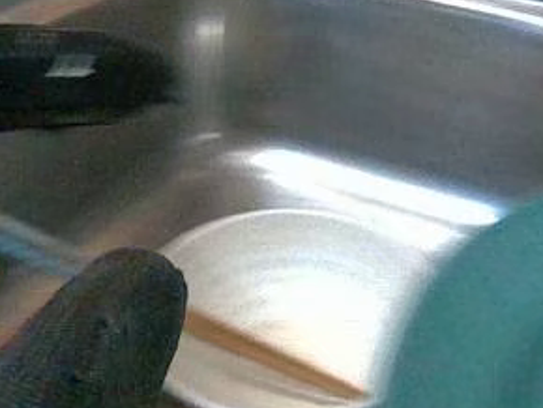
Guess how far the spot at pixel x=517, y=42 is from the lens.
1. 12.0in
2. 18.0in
2
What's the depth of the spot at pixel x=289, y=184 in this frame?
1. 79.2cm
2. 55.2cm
2
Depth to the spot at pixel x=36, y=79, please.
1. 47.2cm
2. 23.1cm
2
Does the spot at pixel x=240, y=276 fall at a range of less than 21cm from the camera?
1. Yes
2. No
2
